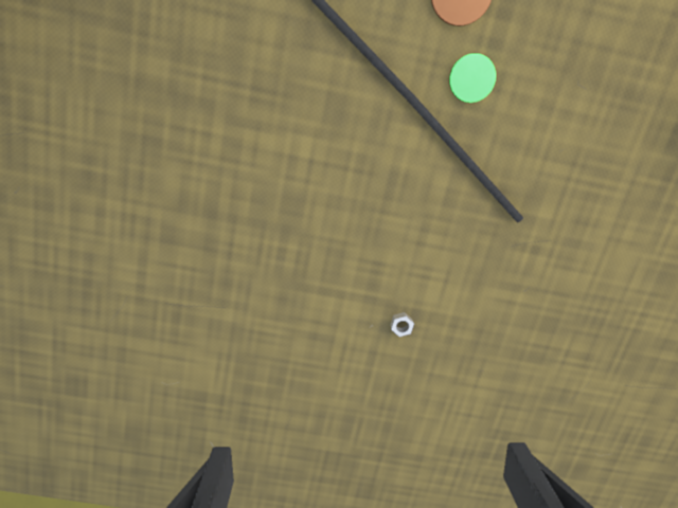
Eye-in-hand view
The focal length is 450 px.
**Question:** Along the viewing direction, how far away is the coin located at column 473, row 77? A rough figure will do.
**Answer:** From the viewpoint of this photo, the coin located at column 473, row 77 is 19 cm away.

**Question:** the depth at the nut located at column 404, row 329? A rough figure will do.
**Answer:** The nut located at column 404, row 329 lies at roughly 22 cm from the camera.

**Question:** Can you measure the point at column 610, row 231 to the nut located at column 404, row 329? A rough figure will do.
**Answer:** A straight line from the point at column 610, row 231 to the nut located at column 404, row 329 would be 11 cm long.

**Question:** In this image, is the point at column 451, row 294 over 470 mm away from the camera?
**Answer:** No

